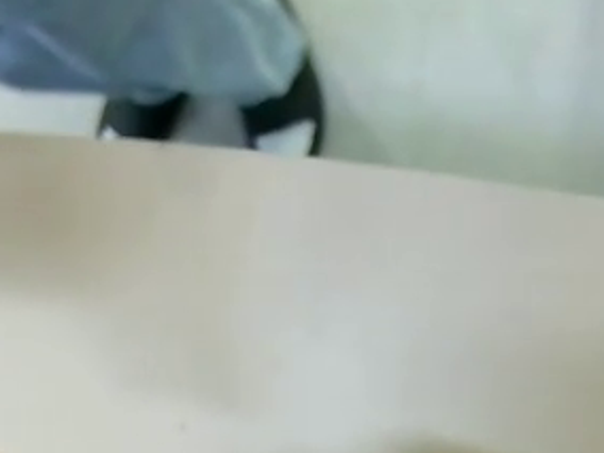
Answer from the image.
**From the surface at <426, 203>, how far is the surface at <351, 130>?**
93.8 centimetres.

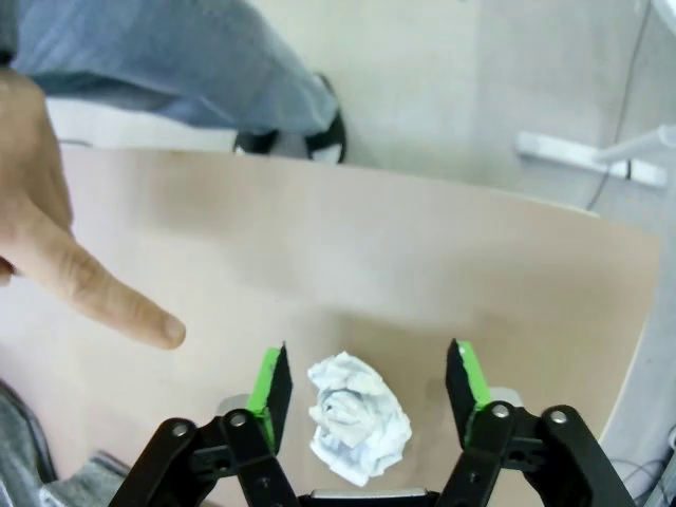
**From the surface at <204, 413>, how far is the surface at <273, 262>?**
11.1 centimetres.

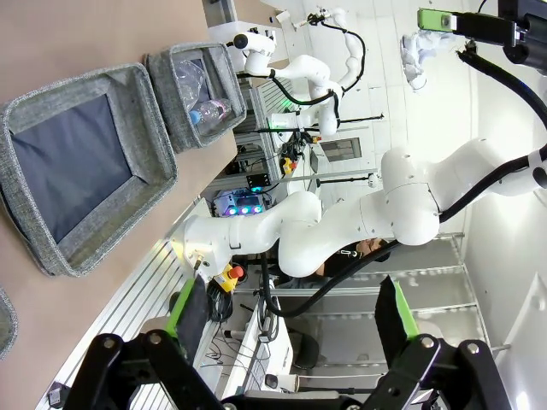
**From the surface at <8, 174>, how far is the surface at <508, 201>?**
312.4 centimetres.

